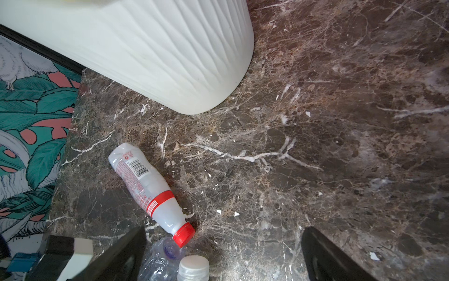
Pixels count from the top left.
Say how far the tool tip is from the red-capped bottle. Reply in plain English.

About 197 millimeters from the red-capped bottle.

